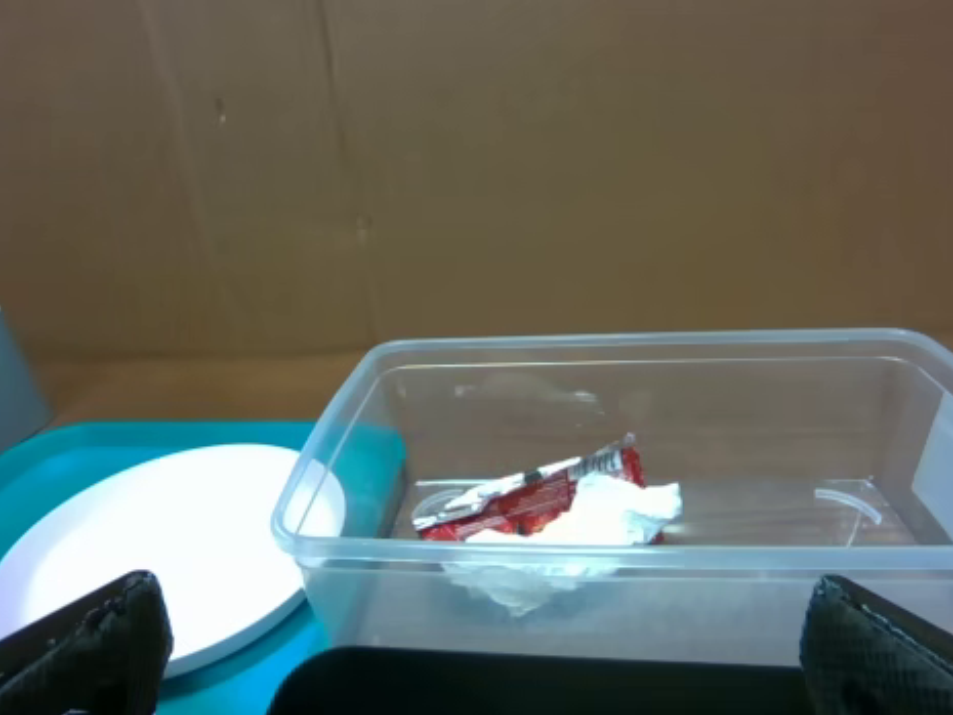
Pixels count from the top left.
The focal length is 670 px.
- Quick sanity check: is the round plate at 171,521 closer than 26 centimeters to the end effector tips?
- No.
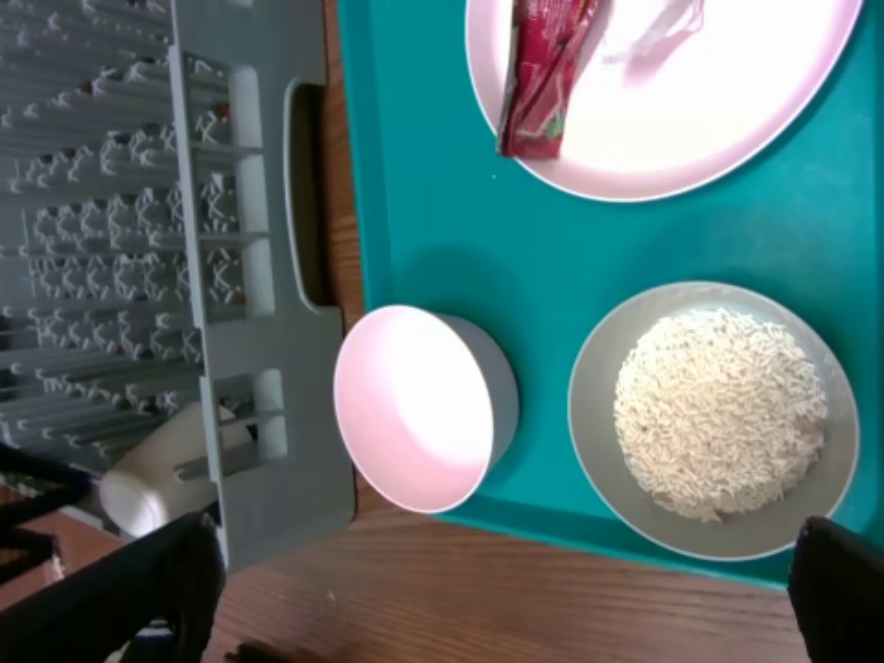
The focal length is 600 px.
- Quick sanity check: is the round plate at 682,111 closer than 12 centimeters to the end effector tips?
- No.
